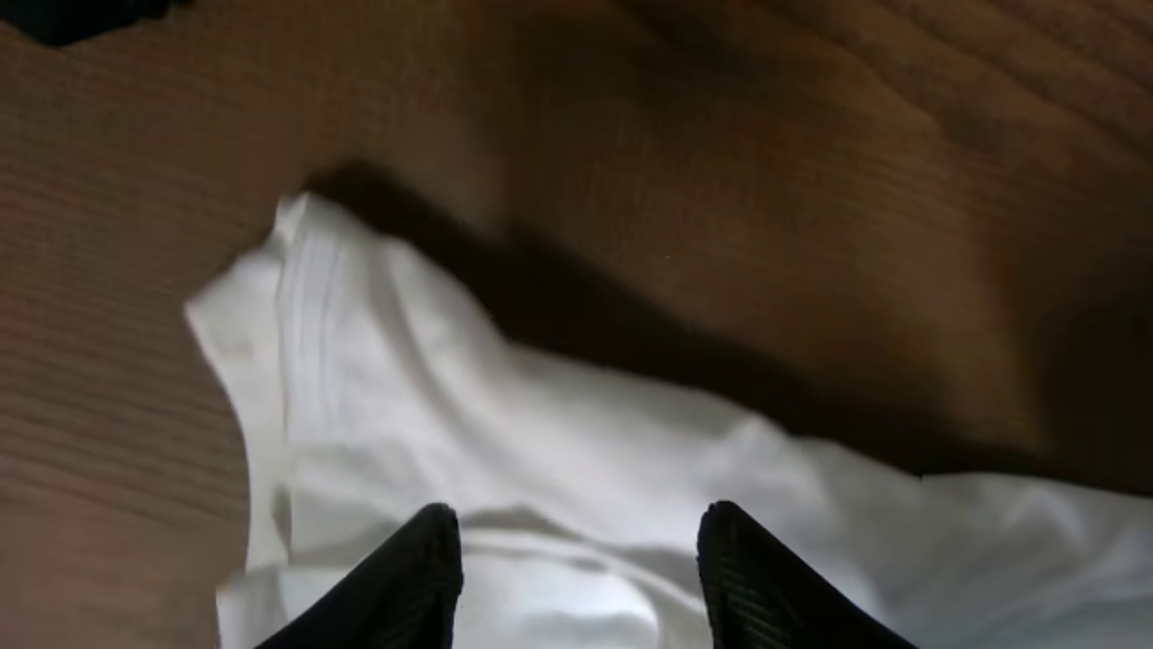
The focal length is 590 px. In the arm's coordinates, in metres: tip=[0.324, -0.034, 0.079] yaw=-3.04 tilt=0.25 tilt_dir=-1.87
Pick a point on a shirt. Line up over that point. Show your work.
Shirt: pixel (539, 433)
Going straight down, the gripper lands at: (553, 382)
Error right in the image ≈ -0.004 m
Error up in the image ≈ -0.016 m
Image right, in the arm's axes = (cos(yaw), sin(yaw)) = (cos(-3.04), sin(-3.04)) = (-0.995, -0.101)
Image up, in the arm's axes = (-sin(yaw), cos(yaw)) = (0.101, -0.995)
Move = error right × image right + error up × image up = -0.004 × (-0.995, -0.101) + (-0.016) × (0.101, -0.995) = (0.002, 0.016) m
Target = tip + move = (0.324, -0.034) + (0.002, 0.016) = (0.326, -0.018) m
Length of the move = √(0.002² + 0.016²) = 0.016 m
Lined up before the move (within 0.02 m)? 0.016 < 0.02, so yes
